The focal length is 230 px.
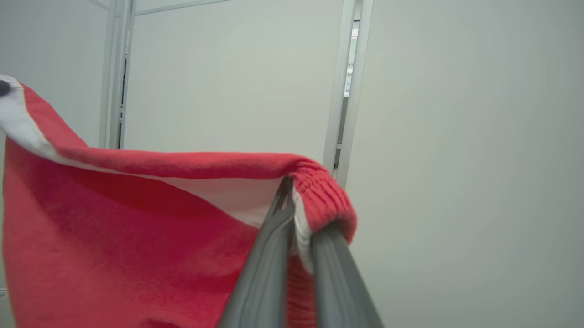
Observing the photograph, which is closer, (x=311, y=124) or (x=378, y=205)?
(x=378, y=205)

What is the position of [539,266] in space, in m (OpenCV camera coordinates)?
(0.625, 0.263, 0.529)

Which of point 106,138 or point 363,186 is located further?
point 106,138

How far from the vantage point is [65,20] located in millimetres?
750

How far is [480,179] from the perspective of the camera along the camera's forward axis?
57.8 centimetres

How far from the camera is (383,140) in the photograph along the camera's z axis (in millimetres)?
662

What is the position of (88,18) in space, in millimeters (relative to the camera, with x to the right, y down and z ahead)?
(-794, -563, 834)

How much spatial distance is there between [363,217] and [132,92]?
1.104m

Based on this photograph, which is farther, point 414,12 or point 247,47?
point 247,47

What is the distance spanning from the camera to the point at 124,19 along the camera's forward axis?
0.907m

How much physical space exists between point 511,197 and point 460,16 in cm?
50.0

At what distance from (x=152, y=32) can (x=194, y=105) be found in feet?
1.336

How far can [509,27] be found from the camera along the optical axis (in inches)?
21.48

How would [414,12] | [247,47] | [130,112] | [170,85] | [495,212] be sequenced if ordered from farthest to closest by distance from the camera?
[130,112] > [170,85] > [247,47] > [414,12] > [495,212]

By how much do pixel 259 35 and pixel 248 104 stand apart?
0.241 metres

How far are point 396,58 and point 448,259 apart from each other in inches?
23.04

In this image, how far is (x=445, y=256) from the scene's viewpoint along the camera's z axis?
1.984 feet

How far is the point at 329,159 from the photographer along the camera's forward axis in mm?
717

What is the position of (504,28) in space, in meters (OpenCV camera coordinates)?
(0.550, -0.346, 0.550)

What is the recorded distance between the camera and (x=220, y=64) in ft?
2.760

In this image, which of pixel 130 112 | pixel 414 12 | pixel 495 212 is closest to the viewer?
pixel 495 212

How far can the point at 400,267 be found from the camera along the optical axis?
64.5 cm

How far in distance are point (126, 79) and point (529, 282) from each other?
1.601m
